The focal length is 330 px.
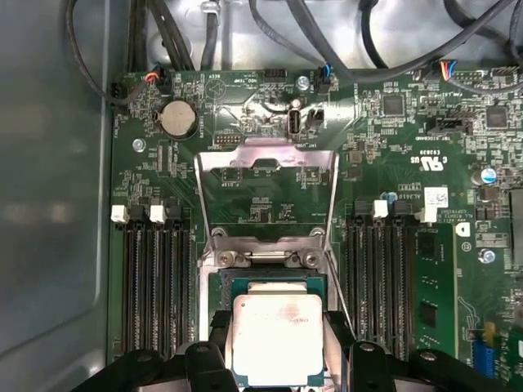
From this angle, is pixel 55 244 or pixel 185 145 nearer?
pixel 55 244

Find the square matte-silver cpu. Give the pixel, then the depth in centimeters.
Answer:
(277, 335), 15.3 centimeters

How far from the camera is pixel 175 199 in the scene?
7.24 inches

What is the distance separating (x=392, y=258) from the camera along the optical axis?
0.576ft

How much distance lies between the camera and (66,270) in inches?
5.91

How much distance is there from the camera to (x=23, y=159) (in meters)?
0.123

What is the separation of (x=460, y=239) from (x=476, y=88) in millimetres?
81

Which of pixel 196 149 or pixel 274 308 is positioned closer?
pixel 274 308

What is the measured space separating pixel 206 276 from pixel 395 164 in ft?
0.405

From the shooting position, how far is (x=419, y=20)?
0.662ft

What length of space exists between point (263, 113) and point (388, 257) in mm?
106

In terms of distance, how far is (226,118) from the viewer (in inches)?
7.34

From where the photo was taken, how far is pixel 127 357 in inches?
4.15

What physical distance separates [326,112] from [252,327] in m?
0.123

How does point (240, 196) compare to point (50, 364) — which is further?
point (240, 196)

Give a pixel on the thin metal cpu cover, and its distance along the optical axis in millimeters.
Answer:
[270, 148], 182 millimeters

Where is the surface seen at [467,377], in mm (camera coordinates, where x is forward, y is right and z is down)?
(95, 62, 53)

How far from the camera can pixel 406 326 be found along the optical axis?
0.173 metres

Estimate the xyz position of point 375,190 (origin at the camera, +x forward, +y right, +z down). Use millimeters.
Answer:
(181, 65, -5)
